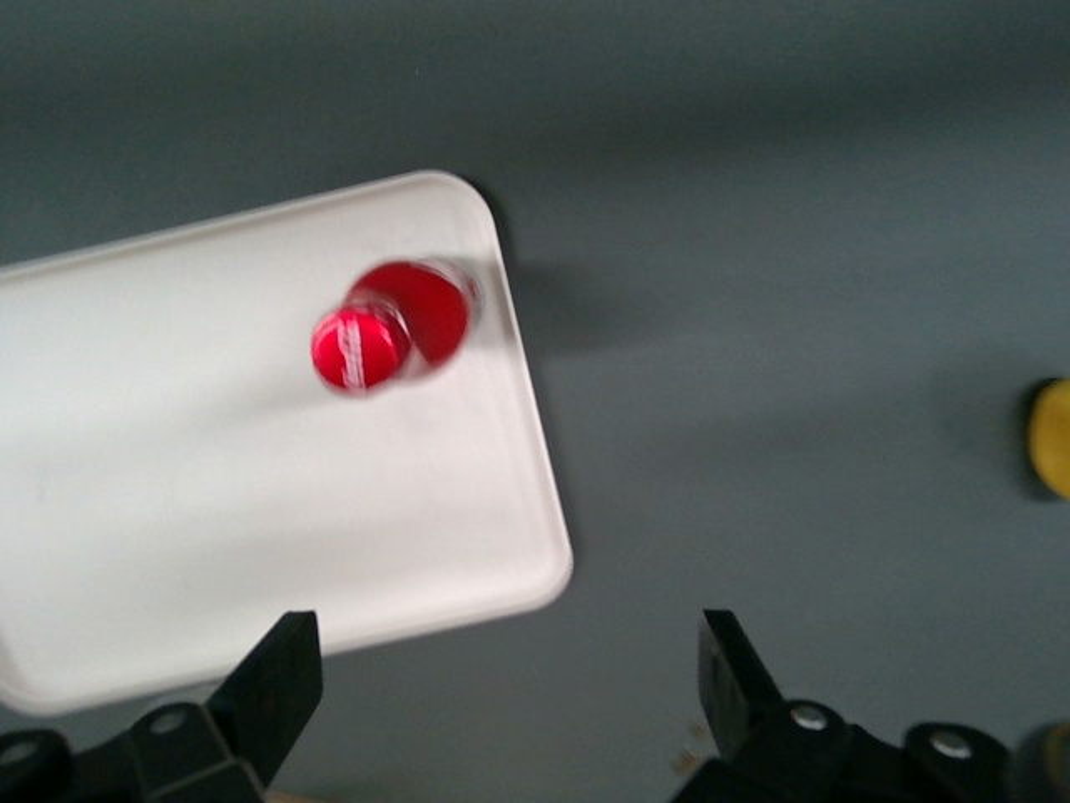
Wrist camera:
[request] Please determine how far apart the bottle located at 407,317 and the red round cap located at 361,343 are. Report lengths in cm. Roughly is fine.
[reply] Somewhere around 2cm.
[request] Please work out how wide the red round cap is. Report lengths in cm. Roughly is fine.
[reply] Probably around 3cm.
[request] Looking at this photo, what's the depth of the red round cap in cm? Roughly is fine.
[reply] The camera is 20cm from the red round cap.
